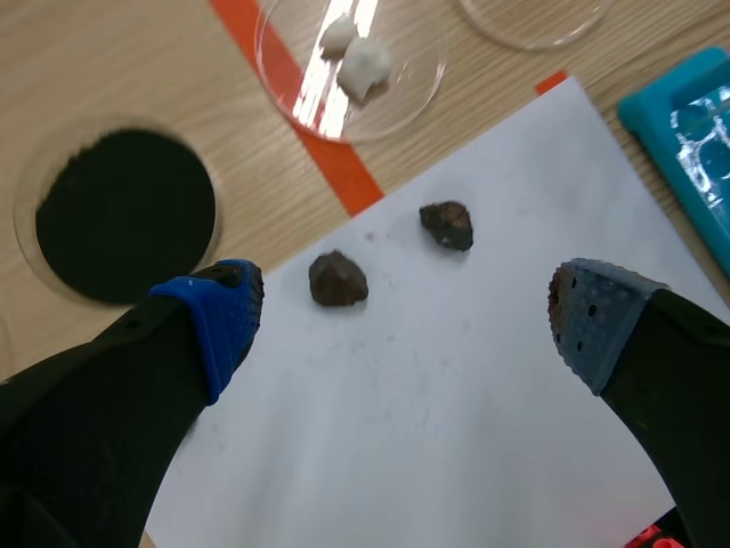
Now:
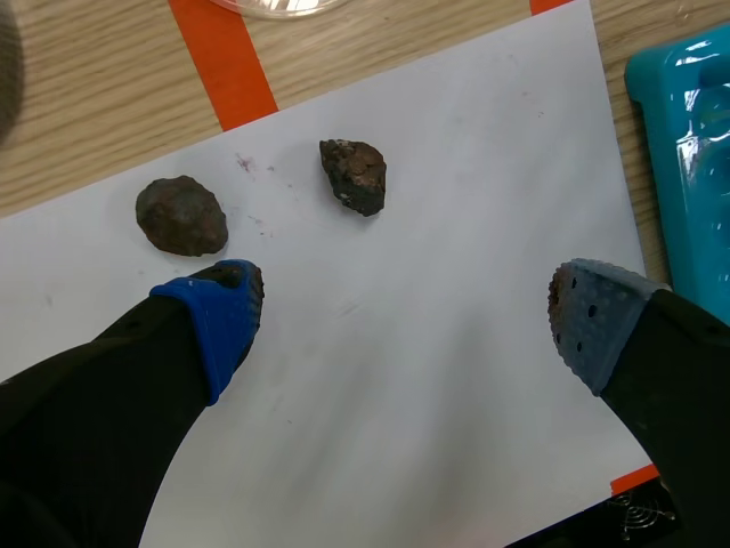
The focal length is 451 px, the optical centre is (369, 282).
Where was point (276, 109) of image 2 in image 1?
[383, 195]
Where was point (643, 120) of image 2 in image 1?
[642, 142]
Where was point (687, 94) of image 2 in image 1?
[671, 115]
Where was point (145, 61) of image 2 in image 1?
[295, 185]
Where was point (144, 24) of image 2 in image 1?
[291, 163]
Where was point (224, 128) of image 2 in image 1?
[351, 215]
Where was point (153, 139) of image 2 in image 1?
[306, 234]
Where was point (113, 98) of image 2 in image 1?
[278, 213]
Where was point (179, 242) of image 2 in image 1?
[341, 294]
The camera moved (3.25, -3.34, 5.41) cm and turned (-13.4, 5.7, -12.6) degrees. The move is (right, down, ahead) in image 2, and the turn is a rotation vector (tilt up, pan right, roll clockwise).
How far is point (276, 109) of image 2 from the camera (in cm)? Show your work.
Same point in image 1: (383, 195)
Lens distortion: small
Corrected for the turn = (383, 195) rotated by (13.4, -5.7, 12.6) degrees = (370, 80)
Parallax in x = 370 − 276 = 94 px
Pixels from centre = 370 − 369 = 1 px
Depth = (focal length × move right − pixels from centre × move ahead) / parallax = (451 × 3.25 − 1 × 5.41) / 94 = (1465.75 − 5.41) / 94 = 1460.34 / 94 = 15.5 cm
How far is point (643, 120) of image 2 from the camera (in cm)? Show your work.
Same point in image 1: (642, 142)
Lens distortion: small
Corrected for the turn = (642, 142) rotated by (13.4, -5.7, 12.6) degrees = (640, 92)
Parallax in y = 92 − 120 = -28 px
Pixels from centre = 92 − 282 = -190 px
Depth = (focal length × move down − pixels from centre × move ahead) / parallax = (451 × (-3.34) − (-190) × 5.41) / (-28) = (-1506.34 − (-1027.9)) / (-28) = -478.44 / (-28) = 17.1 cm
